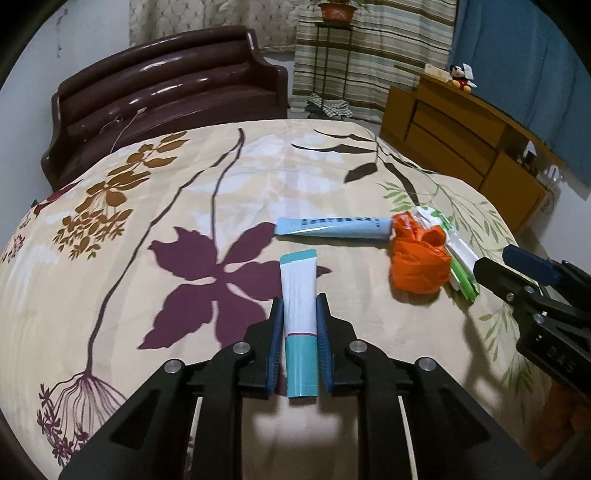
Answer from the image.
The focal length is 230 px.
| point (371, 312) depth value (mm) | 133 |
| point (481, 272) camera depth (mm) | 112 |
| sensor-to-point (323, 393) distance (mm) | 101 |
